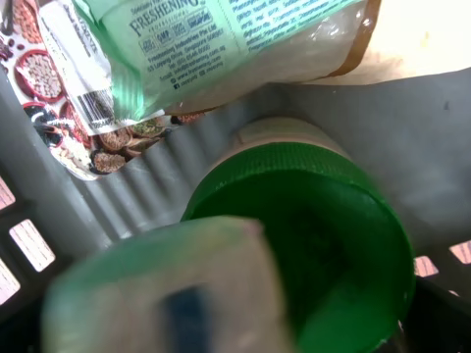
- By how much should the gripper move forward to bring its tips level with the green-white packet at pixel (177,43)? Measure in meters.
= 0.028
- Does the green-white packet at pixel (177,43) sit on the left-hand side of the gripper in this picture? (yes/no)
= Yes.
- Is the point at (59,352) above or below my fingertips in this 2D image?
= Below.
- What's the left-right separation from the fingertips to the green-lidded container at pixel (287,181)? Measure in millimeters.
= right by 12
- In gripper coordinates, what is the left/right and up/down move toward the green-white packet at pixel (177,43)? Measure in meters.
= left by 0.018 and up by 0.066
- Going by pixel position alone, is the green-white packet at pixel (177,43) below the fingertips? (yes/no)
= No.
